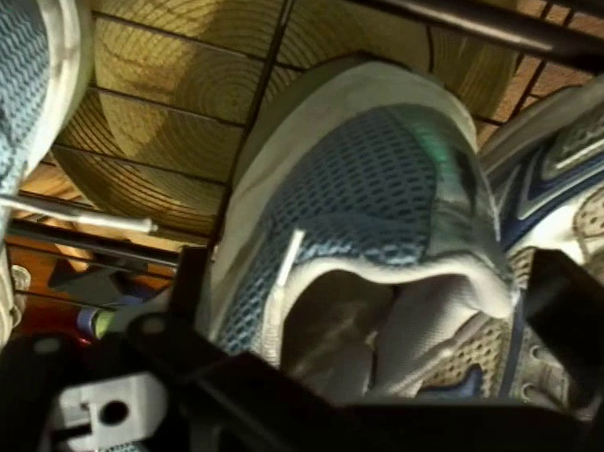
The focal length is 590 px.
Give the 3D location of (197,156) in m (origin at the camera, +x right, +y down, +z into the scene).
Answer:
(-0.057, -0.037, 0.314)

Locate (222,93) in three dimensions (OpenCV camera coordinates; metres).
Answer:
(-0.041, -0.069, 0.300)

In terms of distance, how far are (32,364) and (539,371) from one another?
20.5cm

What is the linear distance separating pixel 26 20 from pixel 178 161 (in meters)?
0.156

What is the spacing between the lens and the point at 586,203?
0.726 feet

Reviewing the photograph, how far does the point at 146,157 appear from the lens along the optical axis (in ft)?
1.029

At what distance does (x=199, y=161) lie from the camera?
316mm

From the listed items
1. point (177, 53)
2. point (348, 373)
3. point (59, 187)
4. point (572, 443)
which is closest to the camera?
point (572, 443)

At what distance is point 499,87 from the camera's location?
399 mm

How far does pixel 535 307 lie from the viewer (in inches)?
6.34

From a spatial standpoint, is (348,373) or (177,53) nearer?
(348,373)

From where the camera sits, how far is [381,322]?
0.225 meters

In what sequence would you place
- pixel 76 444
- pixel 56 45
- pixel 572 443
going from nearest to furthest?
pixel 572 443, pixel 76 444, pixel 56 45

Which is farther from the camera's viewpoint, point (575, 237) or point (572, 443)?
point (575, 237)

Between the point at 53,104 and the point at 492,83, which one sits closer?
the point at 53,104

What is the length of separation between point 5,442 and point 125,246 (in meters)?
0.413

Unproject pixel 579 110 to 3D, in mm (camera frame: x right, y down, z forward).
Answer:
(102, -43, 225)

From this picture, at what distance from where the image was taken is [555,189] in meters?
0.226

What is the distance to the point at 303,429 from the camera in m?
0.082

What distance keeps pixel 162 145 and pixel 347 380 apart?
16.2 cm

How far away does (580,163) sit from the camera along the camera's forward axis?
0.220m

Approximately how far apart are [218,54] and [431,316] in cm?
16.5
